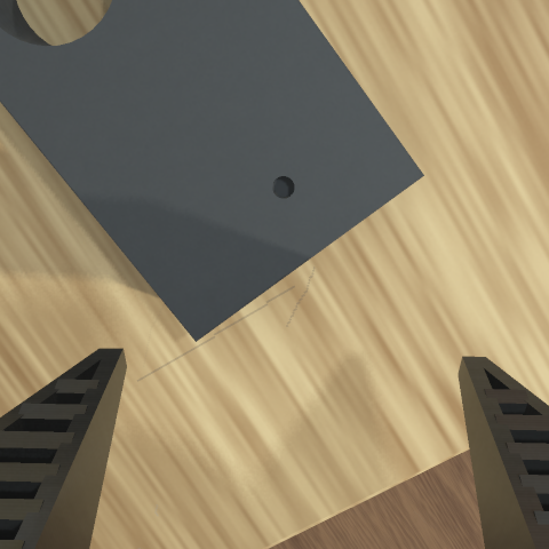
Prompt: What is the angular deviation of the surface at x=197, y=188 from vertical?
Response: Roughly 90 deg.

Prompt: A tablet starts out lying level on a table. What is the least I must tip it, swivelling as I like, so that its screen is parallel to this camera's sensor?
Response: Roughly 15 deg.

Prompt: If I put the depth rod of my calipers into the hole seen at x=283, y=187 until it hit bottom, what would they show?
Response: Roughly 0.4 cm.

